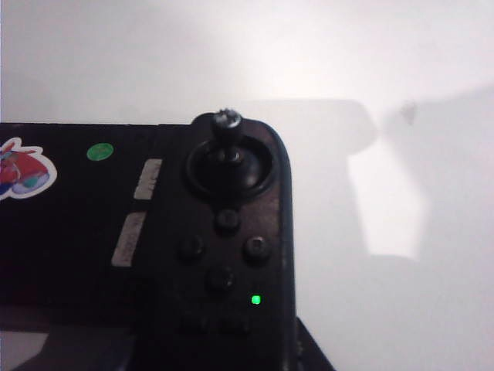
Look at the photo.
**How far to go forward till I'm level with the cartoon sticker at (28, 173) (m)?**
It's 0.052 meters.

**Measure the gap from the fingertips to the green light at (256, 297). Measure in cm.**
That's about 1.4 centimeters.

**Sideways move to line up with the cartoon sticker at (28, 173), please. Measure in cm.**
Looks like 7.6 centimeters to the left.

